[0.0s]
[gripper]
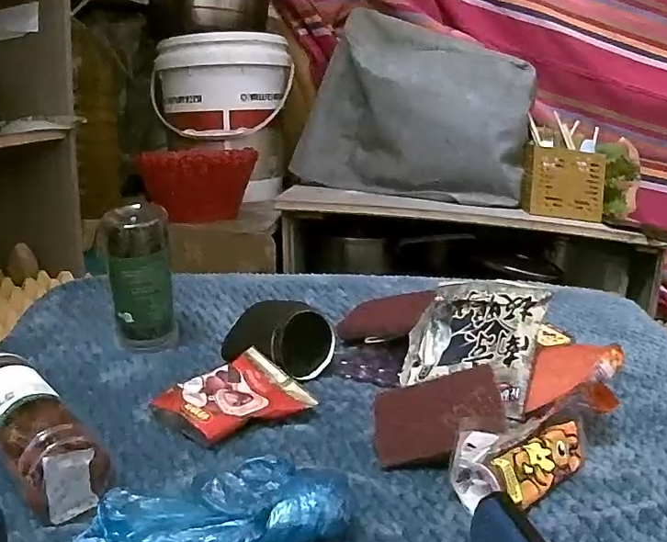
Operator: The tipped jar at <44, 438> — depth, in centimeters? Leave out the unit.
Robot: 27.1
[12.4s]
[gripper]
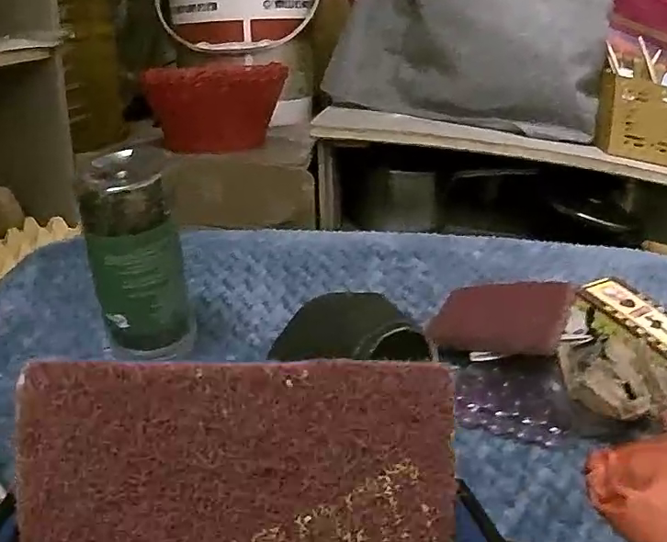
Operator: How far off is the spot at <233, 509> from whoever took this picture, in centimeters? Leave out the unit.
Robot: 9.0
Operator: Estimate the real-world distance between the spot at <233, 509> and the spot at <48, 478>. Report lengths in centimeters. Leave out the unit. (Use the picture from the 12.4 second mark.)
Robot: 3.4
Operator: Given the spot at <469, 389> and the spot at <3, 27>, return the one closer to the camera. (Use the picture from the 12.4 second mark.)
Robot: spot at <469, 389>
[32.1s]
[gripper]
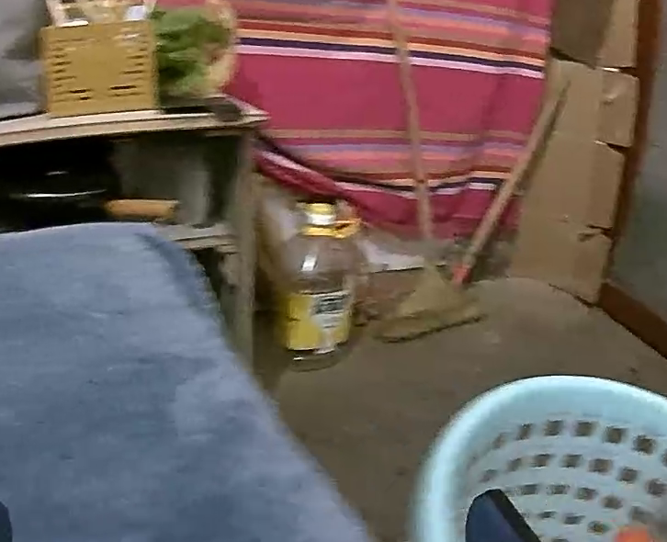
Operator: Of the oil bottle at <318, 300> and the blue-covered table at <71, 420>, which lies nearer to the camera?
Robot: blue-covered table
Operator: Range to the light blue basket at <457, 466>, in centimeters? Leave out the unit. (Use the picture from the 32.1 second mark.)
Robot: 24.7
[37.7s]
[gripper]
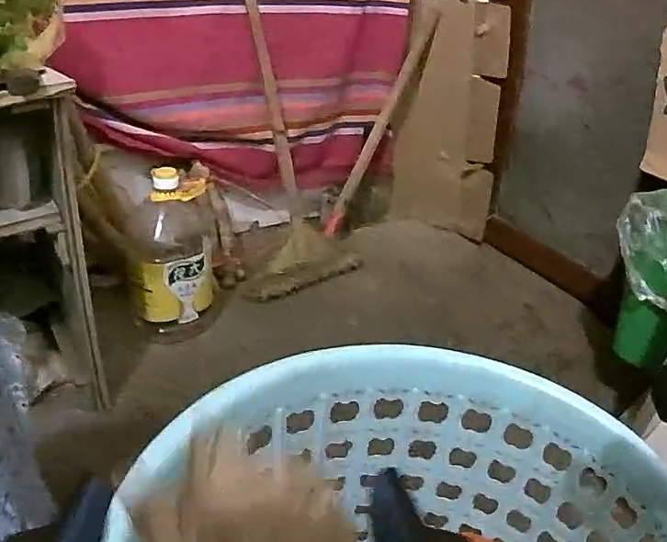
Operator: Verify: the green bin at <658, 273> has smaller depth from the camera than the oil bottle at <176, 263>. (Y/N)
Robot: Y
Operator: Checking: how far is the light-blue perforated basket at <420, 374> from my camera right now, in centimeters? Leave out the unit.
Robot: 27.5
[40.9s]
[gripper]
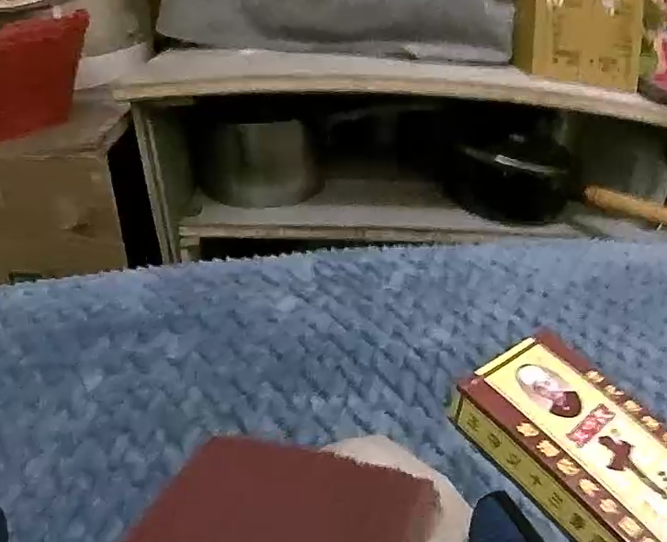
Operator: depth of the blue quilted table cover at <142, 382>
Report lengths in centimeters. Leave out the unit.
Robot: 23.4
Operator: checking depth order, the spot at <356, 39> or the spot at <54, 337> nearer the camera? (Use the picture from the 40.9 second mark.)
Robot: spot at <54, 337>
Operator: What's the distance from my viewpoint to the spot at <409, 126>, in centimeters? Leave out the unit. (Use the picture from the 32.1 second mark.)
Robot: 139.1
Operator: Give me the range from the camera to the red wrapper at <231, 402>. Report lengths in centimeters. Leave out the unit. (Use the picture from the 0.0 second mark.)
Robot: 38.5
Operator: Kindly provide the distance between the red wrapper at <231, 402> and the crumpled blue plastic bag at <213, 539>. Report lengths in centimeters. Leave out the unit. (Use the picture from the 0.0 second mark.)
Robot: 15.3
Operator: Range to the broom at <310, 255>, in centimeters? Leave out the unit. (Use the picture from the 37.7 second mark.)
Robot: 138.6
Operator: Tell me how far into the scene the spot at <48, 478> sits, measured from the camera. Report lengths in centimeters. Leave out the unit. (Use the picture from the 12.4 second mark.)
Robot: 8.8
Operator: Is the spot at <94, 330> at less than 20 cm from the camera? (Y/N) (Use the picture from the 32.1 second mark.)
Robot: N
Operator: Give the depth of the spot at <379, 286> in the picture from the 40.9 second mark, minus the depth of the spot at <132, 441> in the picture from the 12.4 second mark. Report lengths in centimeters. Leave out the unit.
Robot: 20.2
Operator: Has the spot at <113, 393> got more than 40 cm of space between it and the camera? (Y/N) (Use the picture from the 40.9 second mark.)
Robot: N
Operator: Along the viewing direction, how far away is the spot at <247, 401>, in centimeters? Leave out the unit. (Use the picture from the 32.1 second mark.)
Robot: 27.9
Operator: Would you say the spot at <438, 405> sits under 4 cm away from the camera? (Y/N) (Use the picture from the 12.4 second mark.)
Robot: N
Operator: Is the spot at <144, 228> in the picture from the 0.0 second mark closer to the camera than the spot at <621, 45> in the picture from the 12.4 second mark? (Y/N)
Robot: Y
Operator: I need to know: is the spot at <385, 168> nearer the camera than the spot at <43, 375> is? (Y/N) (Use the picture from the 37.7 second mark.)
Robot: N
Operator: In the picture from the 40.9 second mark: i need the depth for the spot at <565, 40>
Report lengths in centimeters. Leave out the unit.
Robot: 61.3
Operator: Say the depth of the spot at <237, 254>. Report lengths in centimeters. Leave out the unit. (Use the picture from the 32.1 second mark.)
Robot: 87.6
